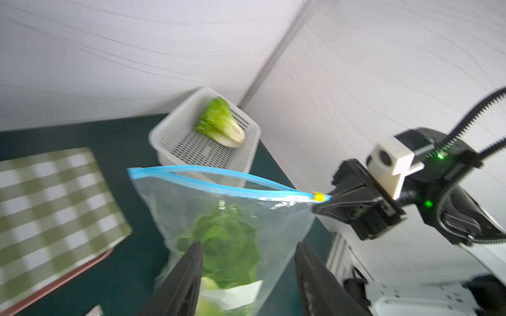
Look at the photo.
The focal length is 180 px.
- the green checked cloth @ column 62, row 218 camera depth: 322 mm
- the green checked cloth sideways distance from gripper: 343 mm to the left
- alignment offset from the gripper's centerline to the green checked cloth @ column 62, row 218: 343 mm to the left, then 158 mm down
